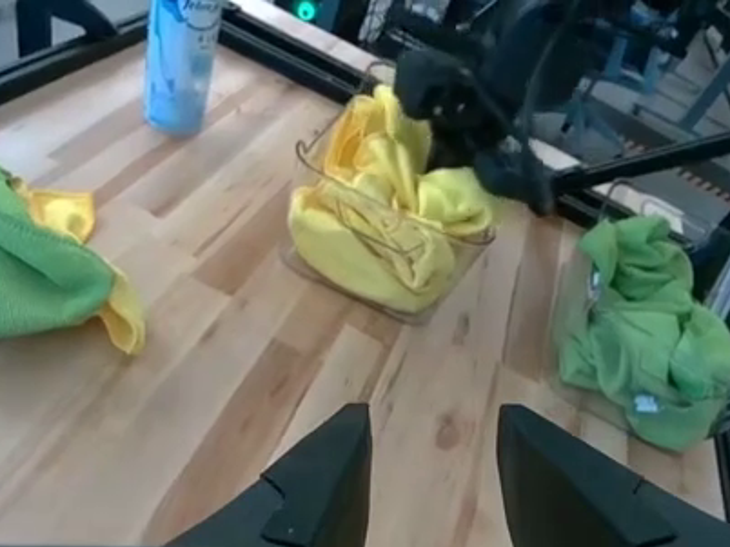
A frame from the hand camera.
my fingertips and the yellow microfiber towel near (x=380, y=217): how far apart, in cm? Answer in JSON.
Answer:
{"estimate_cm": 36}
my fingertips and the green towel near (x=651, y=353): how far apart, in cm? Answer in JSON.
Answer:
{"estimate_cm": 43}
